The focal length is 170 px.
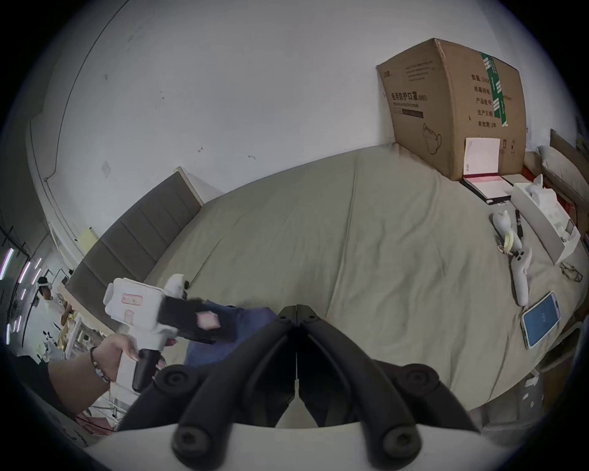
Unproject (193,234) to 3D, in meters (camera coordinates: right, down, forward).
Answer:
(-0.566, -0.009, 0.869)

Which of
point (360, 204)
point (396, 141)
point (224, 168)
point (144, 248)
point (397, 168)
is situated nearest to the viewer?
point (360, 204)

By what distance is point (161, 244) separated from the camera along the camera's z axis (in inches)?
34.73

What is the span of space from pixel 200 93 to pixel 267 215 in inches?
38.80

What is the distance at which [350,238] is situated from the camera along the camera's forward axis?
1.371ft

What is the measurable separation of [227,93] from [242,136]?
12.14 inches

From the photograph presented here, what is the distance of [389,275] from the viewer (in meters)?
0.304

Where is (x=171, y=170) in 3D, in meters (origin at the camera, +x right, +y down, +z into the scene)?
(-1.022, -0.544, 1.151)

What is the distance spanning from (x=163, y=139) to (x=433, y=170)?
1.716 meters

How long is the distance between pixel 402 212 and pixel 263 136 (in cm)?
92.7

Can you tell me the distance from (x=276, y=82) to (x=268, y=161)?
515 millimetres

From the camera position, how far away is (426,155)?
0.562 meters

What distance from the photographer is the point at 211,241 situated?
2.286 feet

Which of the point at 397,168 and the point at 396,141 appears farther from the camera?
the point at 396,141

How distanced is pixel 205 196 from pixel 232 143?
0.521 meters

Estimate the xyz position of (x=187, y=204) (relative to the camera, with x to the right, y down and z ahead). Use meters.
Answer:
(-0.812, -0.240, 1.148)

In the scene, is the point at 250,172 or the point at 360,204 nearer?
the point at 360,204

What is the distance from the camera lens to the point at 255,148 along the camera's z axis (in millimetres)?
1024

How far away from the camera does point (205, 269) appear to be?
0.551 m

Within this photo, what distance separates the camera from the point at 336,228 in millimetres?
464

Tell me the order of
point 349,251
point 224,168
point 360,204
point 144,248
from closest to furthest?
1. point 349,251
2. point 360,204
3. point 144,248
4. point 224,168

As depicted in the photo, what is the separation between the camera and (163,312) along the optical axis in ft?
0.575

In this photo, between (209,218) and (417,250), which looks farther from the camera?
(209,218)
